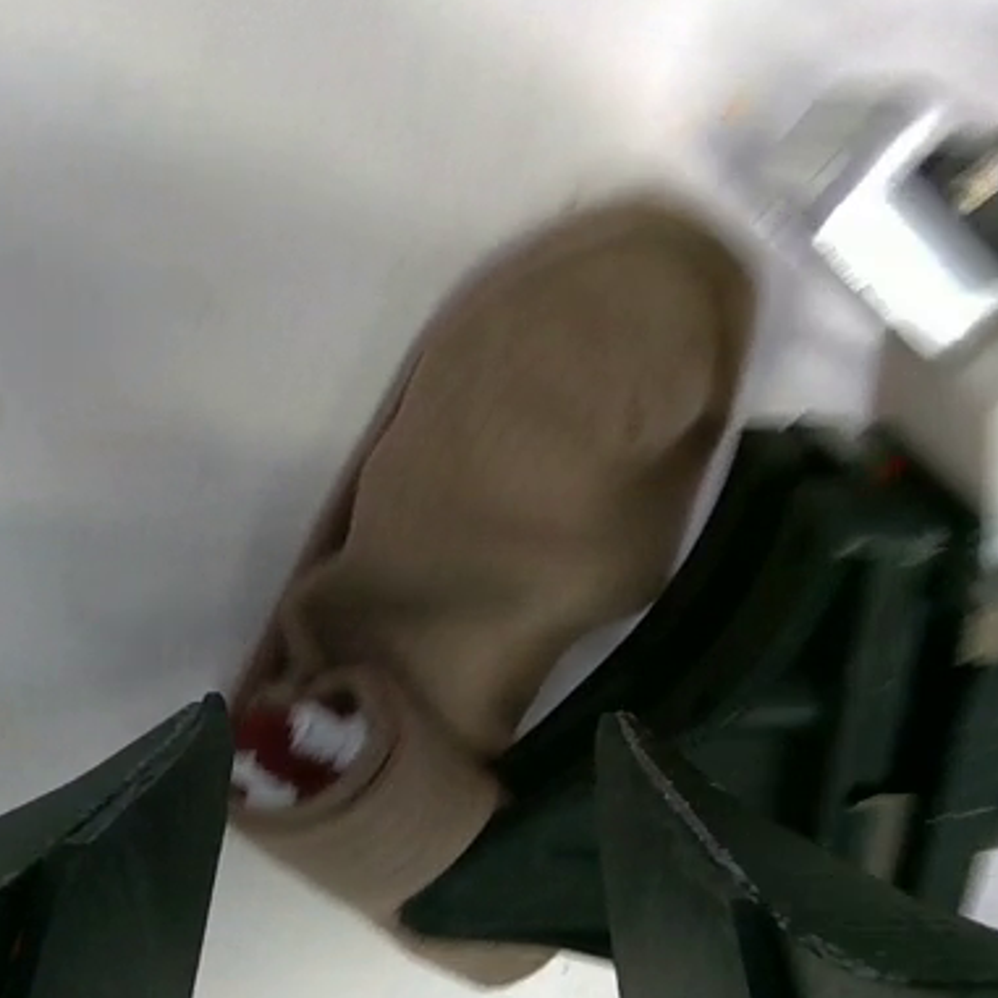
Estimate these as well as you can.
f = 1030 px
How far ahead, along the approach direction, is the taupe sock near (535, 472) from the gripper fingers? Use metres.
0.067 metres
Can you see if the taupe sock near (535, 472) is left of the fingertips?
no
